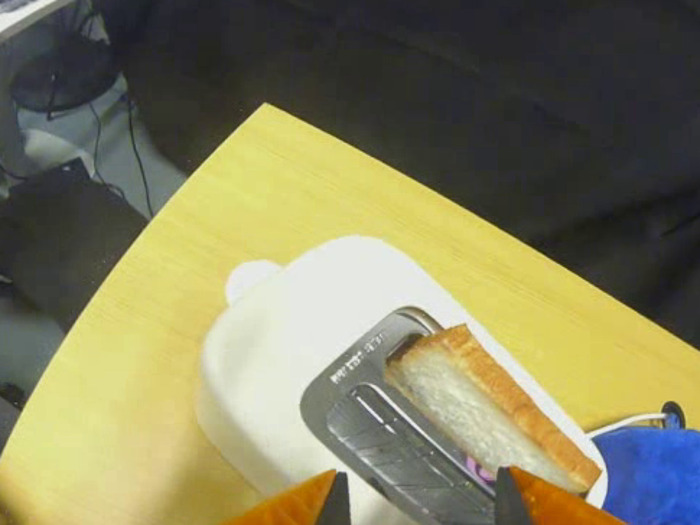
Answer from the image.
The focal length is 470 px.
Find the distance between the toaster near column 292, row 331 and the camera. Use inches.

Estimated at 8.0 in.

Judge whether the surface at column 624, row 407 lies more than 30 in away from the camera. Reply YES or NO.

NO

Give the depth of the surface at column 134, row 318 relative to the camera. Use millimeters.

Looks like 342 mm.

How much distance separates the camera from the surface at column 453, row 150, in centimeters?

Approximately 85.2 cm.

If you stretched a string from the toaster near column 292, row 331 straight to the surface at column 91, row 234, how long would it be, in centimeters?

About 69.0 cm, straight-line.

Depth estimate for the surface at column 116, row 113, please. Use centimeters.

The surface at column 116, row 113 sits about 131.1 cm away.

